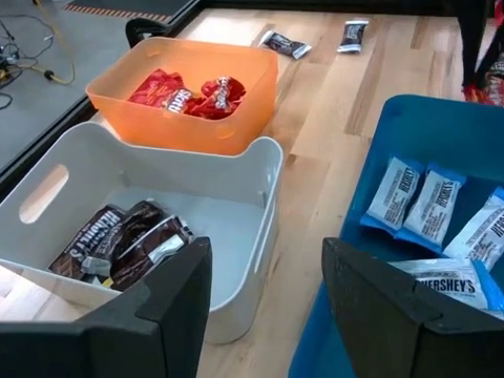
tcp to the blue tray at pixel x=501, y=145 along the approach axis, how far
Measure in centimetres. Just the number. 16.9
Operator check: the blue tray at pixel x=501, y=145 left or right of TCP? right
